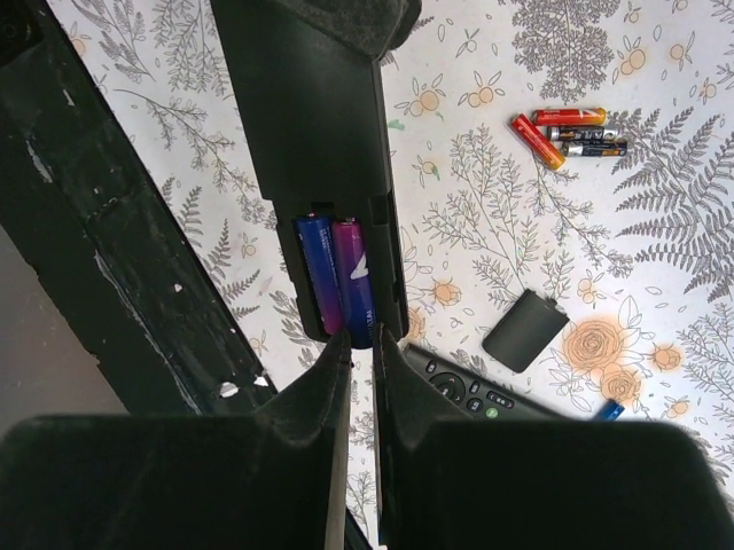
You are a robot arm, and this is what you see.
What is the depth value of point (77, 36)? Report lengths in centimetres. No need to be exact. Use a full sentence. Point (77, 36) sits 30 centimetres from the camera.
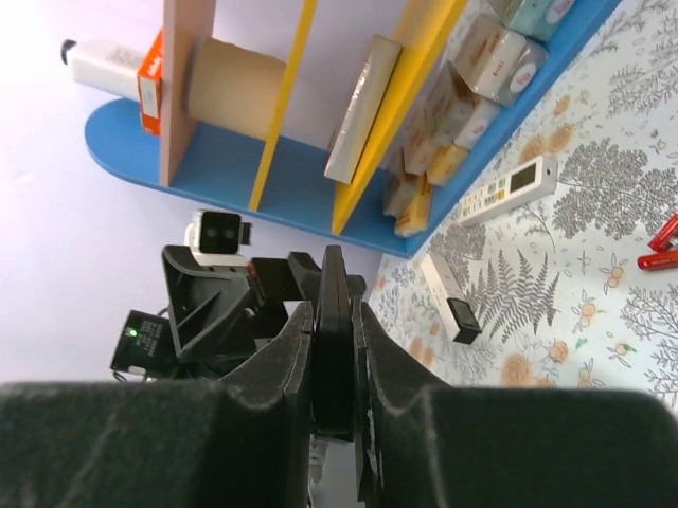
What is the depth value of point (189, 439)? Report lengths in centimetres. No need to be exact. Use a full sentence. Point (189, 439) sits 3 centimetres from the camera.
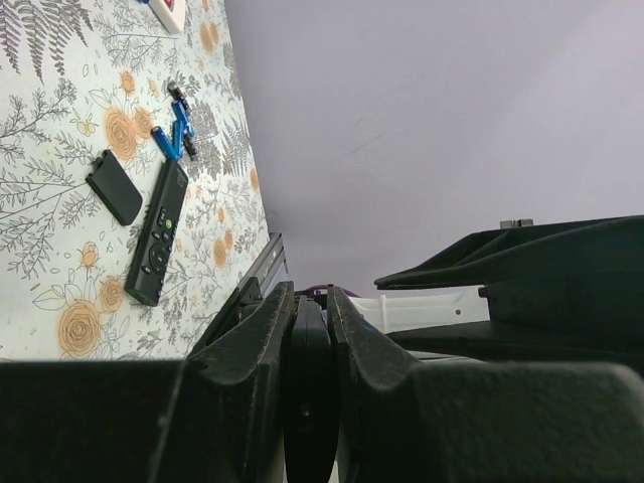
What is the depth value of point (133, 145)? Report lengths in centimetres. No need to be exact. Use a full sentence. Point (133, 145) sits 37 centimetres from the camera.
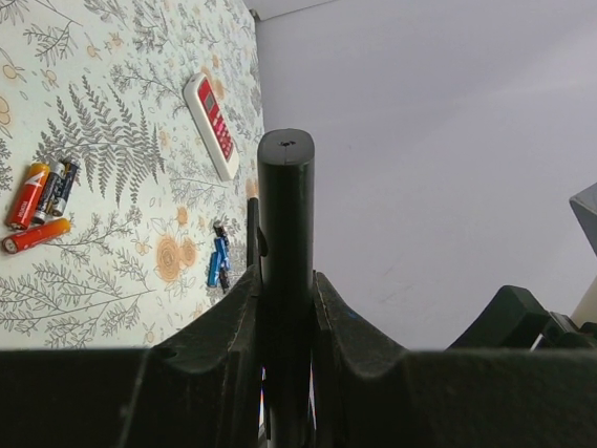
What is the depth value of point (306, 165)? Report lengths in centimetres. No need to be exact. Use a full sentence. Point (306, 165) sits 9 centimetres from the camera.
